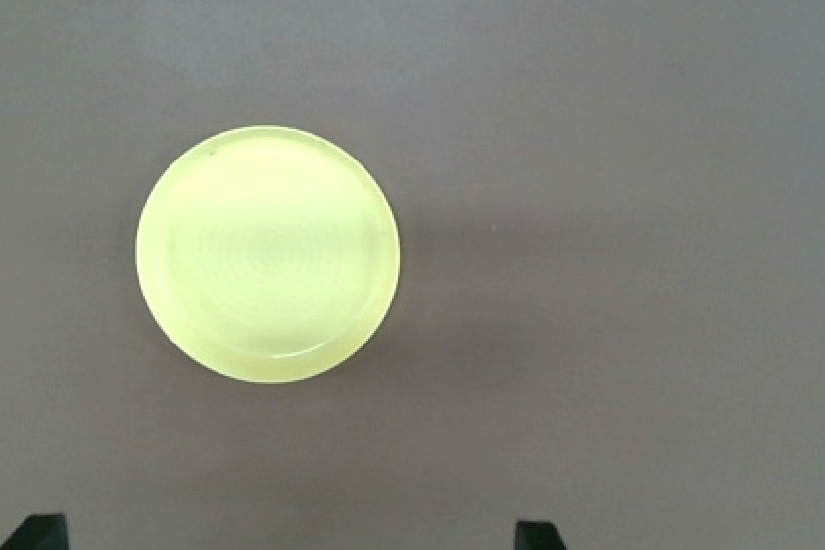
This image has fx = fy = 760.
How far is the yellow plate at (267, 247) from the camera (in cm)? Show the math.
Real size ~ 18.7 cm
Opposite edges: (136, 255), (398, 255)
Apparent size = 398 - 136 = 262 px
Depth = focal length * real size / apparent size = 760 * 18.7 / 262 = 54.2 cm
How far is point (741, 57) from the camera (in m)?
0.531
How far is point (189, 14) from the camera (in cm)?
51.8
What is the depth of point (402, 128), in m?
0.537
